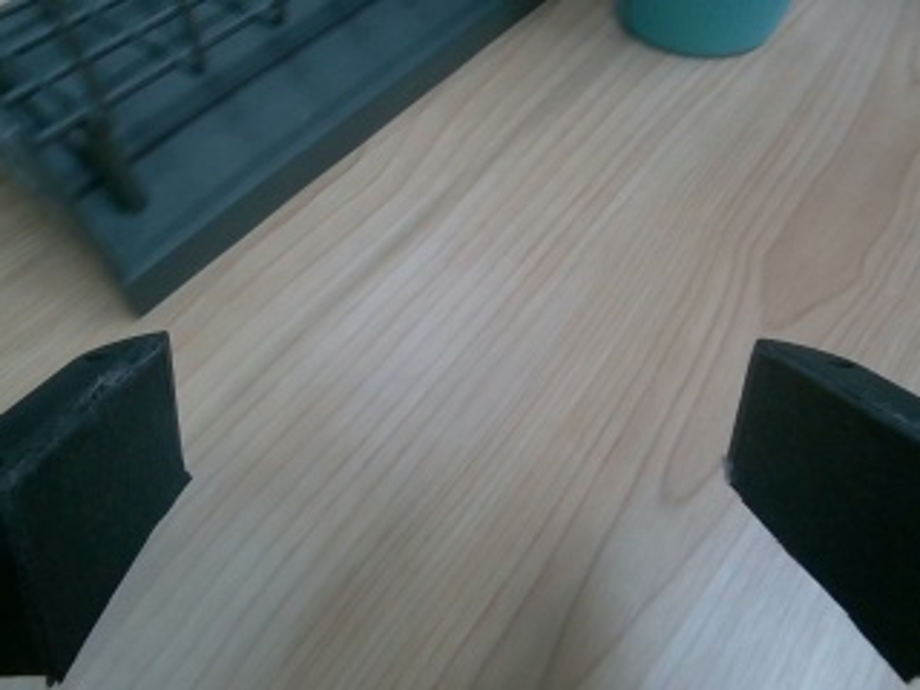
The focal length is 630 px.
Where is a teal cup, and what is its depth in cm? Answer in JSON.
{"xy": [691, 27], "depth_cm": 21.6}
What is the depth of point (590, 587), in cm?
12.9
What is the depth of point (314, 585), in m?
0.132
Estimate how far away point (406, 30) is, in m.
0.212
